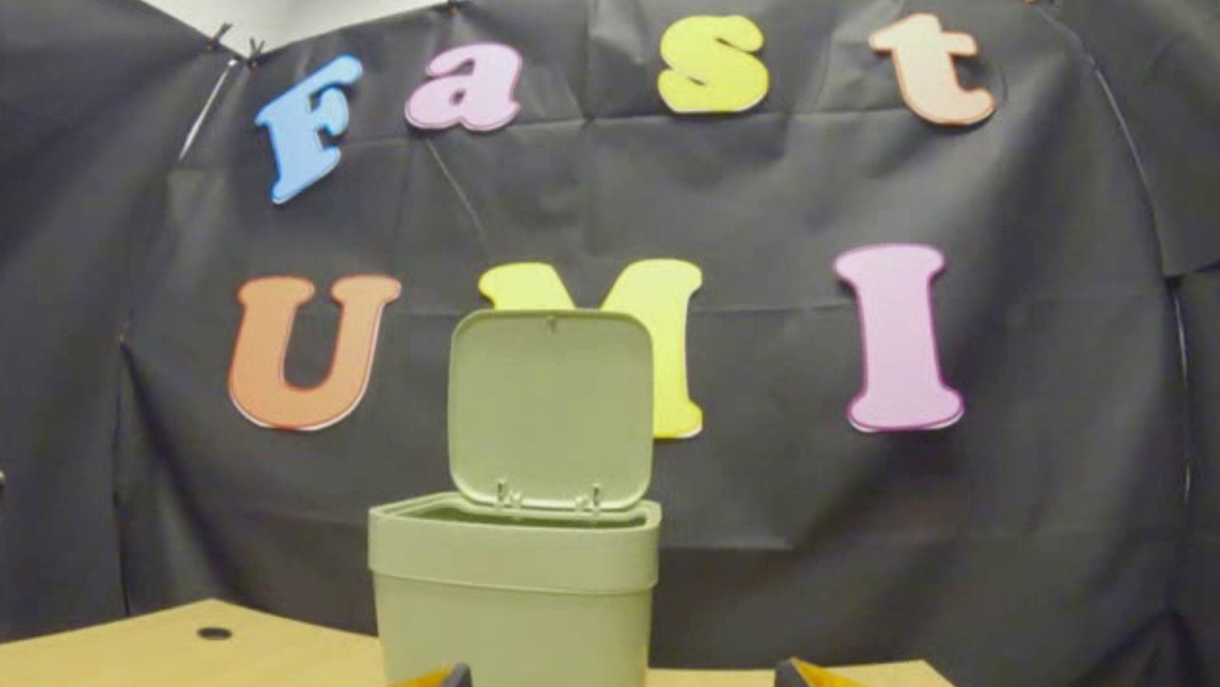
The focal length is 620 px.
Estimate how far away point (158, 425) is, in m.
0.902
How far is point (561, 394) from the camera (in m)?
0.570
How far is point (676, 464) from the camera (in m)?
0.878
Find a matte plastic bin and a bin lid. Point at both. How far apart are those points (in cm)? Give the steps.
Matte plastic bin: pixel (512, 559), depth ~ 38.2 cm
Bin lid: pixel (545, 364), depth ~ 57.0 cm
Gap in the image plane ~ 15.4 cm
Depth gap = 57.0 - 38.2 = 18.8 cm
Straight-line distance = sqrt(gap in the image plane**2 + depth gap**2) = sqrt(15.4**2 + 18.8**2) = 24.3 cm
